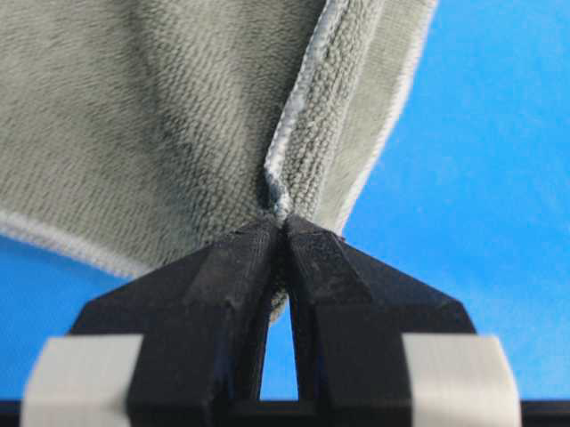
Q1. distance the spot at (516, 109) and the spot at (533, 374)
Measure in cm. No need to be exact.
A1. 13cm.

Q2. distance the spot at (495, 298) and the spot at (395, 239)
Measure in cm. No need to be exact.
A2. 6cm.

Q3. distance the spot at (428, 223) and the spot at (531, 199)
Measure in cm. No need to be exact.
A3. 6cm.

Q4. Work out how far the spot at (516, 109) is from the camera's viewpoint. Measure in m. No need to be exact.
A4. 0.27m.

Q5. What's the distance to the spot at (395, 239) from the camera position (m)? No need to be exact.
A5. 0.25m.

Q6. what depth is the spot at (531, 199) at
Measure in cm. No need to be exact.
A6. 27cm.

